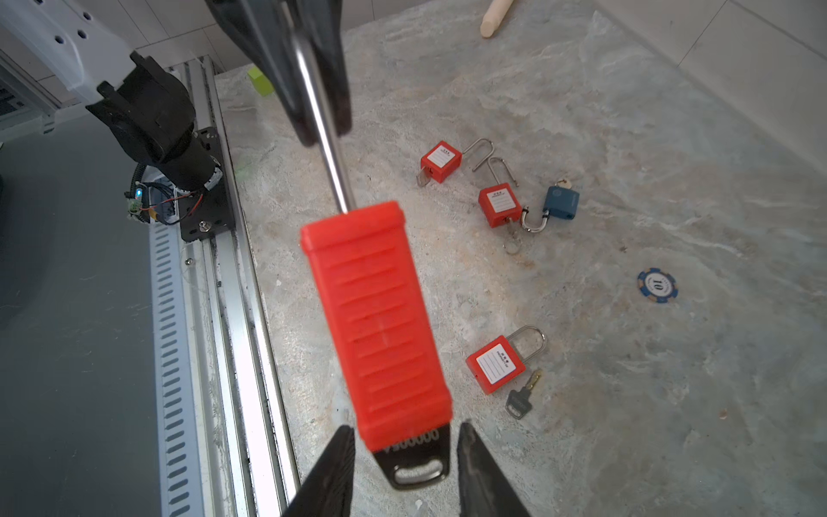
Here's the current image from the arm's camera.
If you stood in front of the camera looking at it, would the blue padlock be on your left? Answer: yes
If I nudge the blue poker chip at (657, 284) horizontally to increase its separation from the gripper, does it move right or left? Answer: right
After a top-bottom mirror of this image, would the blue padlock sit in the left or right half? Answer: right
